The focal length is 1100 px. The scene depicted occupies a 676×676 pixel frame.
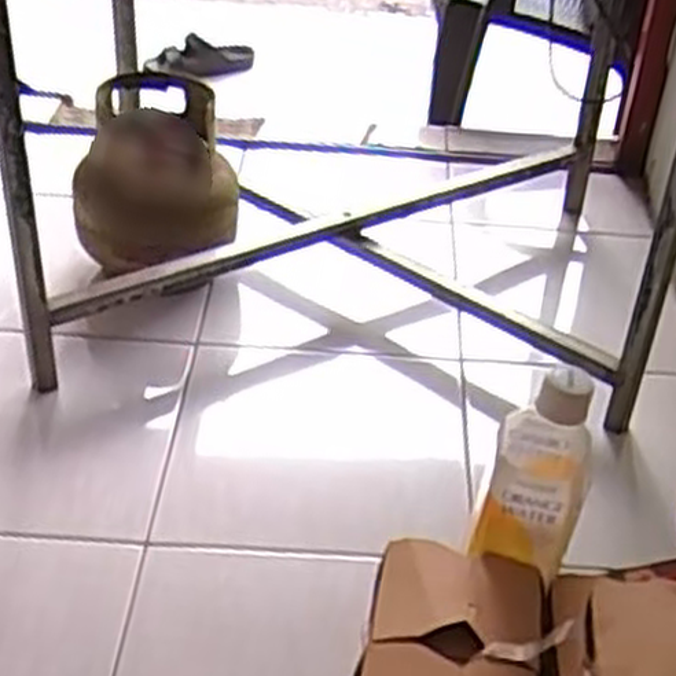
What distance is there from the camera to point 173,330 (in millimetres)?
1723

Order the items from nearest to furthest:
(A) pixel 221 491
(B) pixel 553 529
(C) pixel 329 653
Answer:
(B) pixel 553 529 → (C) pixel 329 653 → (A) pixel 221 491

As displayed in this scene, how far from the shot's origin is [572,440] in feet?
2.297

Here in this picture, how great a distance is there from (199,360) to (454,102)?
0.964 meters

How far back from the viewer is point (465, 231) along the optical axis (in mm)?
2137

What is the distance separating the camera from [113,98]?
1.831m

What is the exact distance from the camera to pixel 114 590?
1.356 m

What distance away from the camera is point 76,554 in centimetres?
136.5

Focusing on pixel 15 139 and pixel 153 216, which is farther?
pixel 153 216

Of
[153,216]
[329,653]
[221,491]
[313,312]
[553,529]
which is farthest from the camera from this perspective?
[313,312]

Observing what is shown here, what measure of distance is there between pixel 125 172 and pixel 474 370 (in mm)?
643

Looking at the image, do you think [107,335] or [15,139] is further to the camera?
[107,335]

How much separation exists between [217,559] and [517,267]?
925mm

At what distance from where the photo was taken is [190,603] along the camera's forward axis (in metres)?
1.345

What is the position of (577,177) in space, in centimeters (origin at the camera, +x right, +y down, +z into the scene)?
(45.1, -30.1, 204.6)

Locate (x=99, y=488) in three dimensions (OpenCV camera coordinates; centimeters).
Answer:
(-31.4, 19.9, 146.5)

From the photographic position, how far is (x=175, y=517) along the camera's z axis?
1.408m

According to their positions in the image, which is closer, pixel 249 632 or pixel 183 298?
pixel 249 632

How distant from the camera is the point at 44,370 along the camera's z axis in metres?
1.591

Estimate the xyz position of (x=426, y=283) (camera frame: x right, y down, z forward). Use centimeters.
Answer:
(14.3, -8.7, 175.9)

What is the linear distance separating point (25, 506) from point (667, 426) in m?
0.918

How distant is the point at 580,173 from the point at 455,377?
550 millimetres

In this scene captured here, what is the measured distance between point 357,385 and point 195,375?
284 millimetres
